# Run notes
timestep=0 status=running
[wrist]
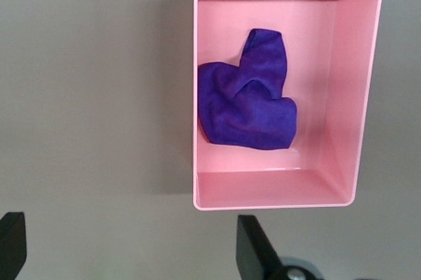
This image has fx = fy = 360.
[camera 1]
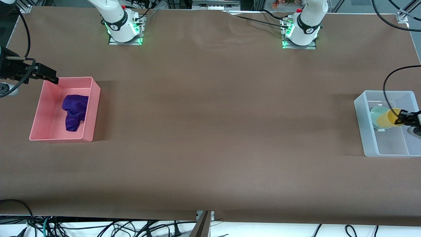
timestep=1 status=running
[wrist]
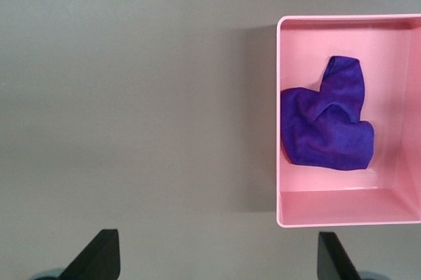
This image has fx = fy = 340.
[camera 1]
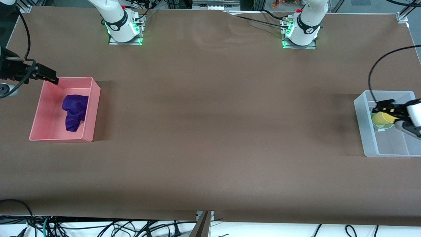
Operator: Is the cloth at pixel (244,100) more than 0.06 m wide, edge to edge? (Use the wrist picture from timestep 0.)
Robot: Yes
